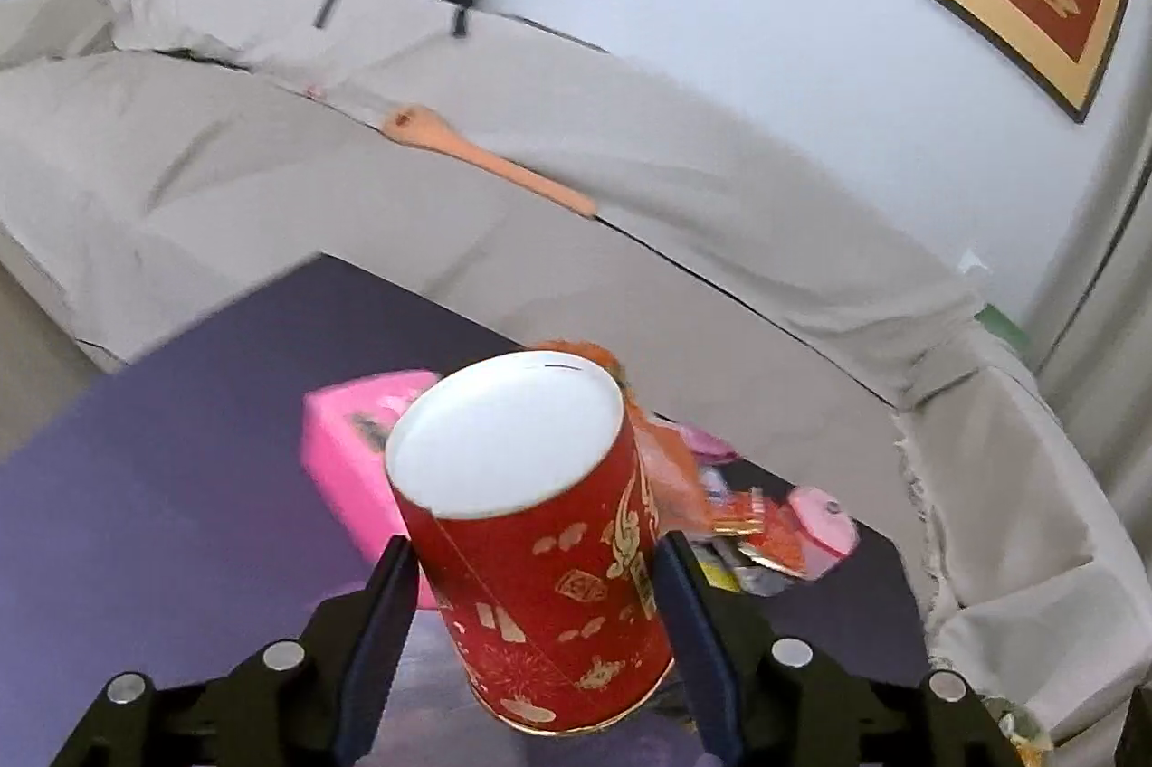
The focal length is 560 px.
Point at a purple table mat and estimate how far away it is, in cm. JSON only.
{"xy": [85, 562], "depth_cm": 16.8}
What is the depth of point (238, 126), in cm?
71.7
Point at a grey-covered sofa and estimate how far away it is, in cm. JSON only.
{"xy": [357, 199], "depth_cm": 64.2}
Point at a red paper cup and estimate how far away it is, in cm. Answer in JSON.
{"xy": [547, 589], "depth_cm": 10.5}
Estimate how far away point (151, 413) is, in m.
0.240
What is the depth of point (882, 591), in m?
0.373
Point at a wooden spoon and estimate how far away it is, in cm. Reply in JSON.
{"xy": [484, 155], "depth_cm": 90.1}
